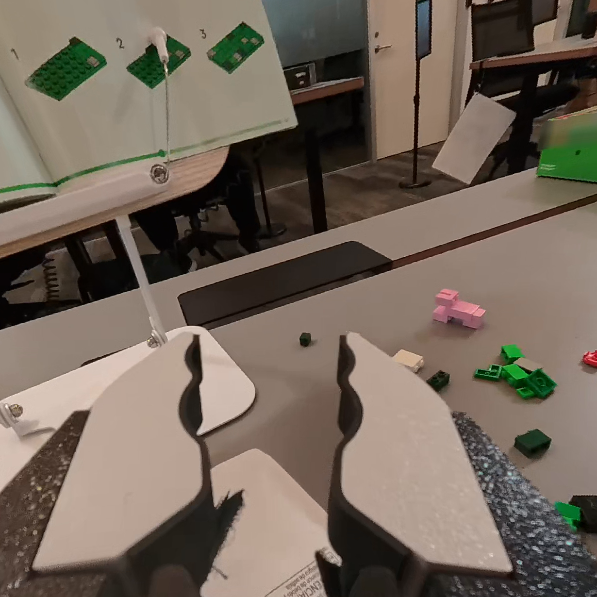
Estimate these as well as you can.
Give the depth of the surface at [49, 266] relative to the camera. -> It's roughly 1574 mm from the lens.
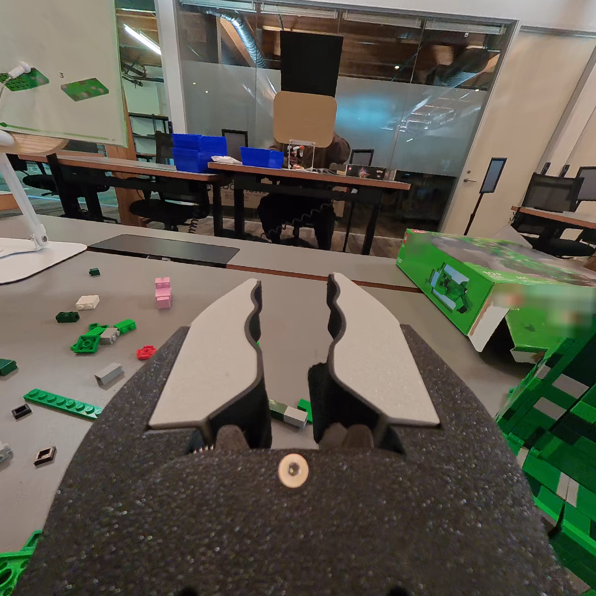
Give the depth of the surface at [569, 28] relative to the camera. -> It's roughly 2608 mm from the lens.
